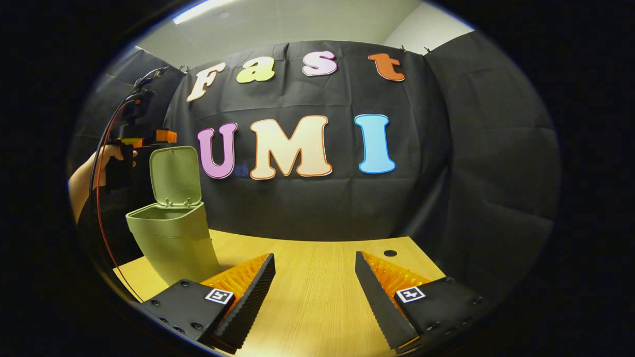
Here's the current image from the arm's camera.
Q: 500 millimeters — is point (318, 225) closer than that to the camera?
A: no
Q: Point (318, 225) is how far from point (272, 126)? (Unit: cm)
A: About 55.7 centimeters apart.
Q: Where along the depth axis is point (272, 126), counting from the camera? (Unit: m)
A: Estimated at 0.714 meters.
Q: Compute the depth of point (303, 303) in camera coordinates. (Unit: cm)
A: Roughly 31.9 centimeters.
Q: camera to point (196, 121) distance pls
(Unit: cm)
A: It's 72.0 centimeters away.
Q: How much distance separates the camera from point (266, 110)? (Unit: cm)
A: 71.4 centimeters from the camera.
